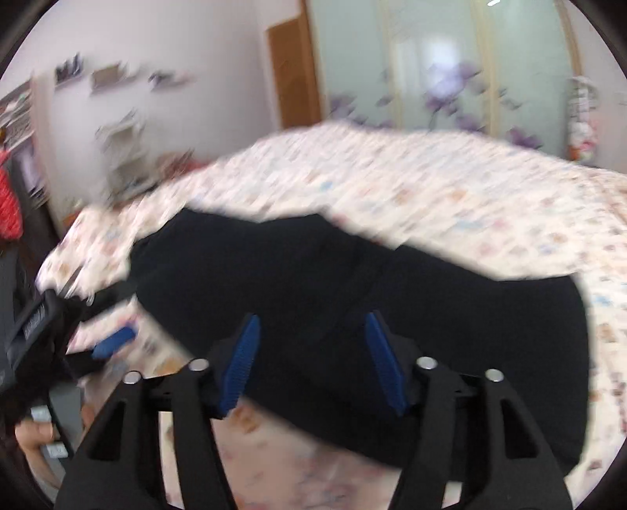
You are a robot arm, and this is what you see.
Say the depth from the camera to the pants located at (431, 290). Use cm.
Roughly 22.2 centimeters.
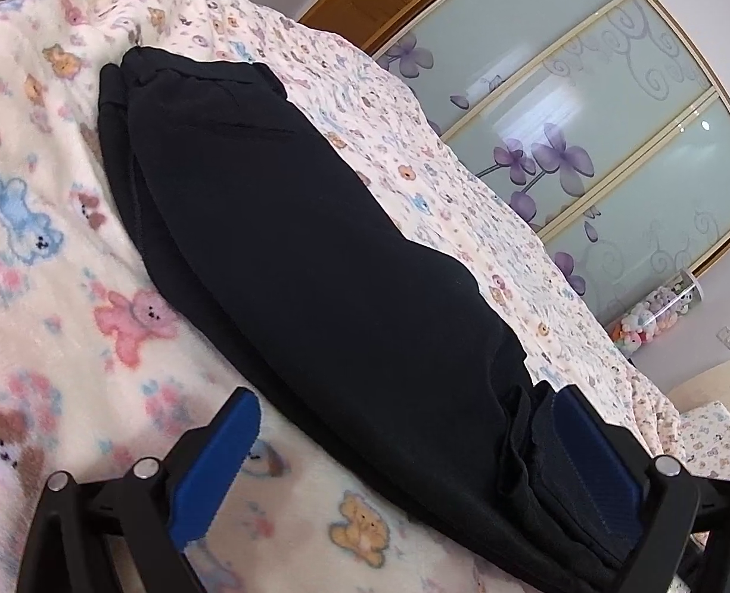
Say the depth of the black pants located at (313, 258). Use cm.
Roughly 20.1 centimeters.
